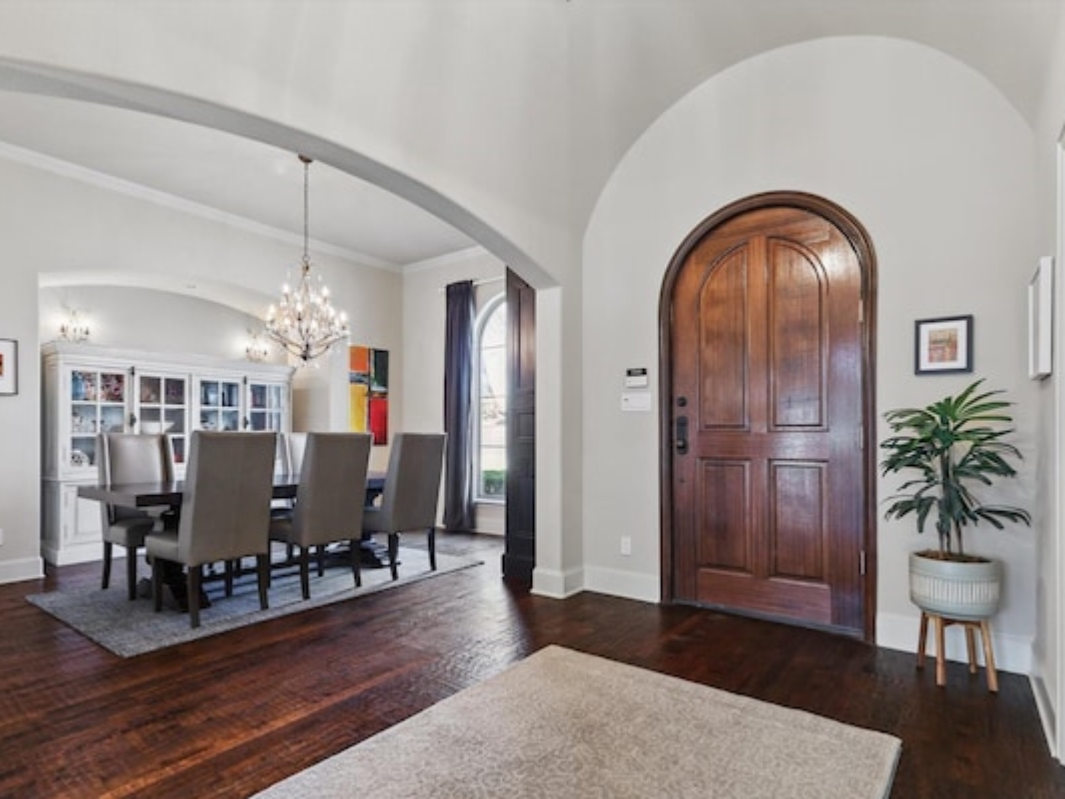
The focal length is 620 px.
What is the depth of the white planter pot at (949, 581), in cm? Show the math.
Edge pixels: (909, 585), (1002, 585)
True span ≈ 38.7 cm
Span in pixels = 1002 − 909 = 93 px
Distance = focal length × true span ÷ span in pixels = 620 × 38.7 ÷ 93 = 258.0 cm
